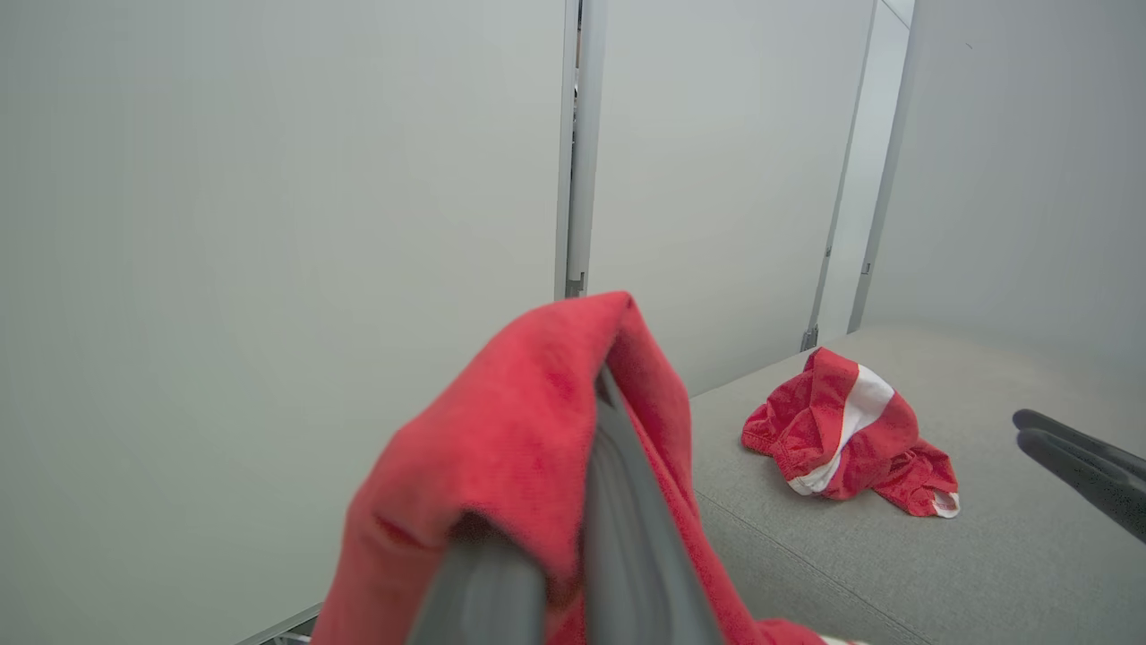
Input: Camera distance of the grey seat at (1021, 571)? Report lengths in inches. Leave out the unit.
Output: 13.9
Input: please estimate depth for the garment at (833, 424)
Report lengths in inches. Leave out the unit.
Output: 17.5
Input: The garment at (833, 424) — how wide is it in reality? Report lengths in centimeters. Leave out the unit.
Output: 12.3
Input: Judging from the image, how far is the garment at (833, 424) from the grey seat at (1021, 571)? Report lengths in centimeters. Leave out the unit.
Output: 18.5
